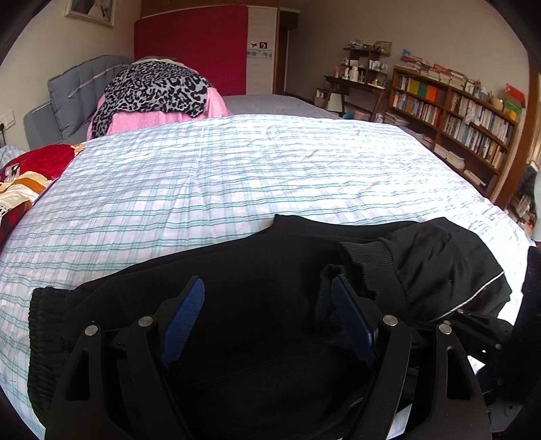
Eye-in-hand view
the depth at the bed at 236,176 in metres? Reply in plain English.
Answer:
From the viewpoint of this photo, the bed at 236,176 is 0.38 meters away.
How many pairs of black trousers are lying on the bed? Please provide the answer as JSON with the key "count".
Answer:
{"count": 1}
Can you tell how far the leopard-print cloth at 155,90 is from the camera in metres? Reply in plain English.
Answer:
The distance between the lens and the leopard-print cloth at 155,90 is 0.72 meters.
How long would a straight line from the bed at 236,176 to the leopard-print cloth at 155,90 be in metres? Reply in plain English.
Answer:
The 3D distance between the bed at 236,176 and the leopard-print cloth at 155,90 comes to 0.78 meters.
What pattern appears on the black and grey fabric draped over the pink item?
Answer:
Leopard print
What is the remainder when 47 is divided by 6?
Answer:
Five
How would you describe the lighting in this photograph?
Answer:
The scene is evenly and adequately lit, with the bed appearing bright.
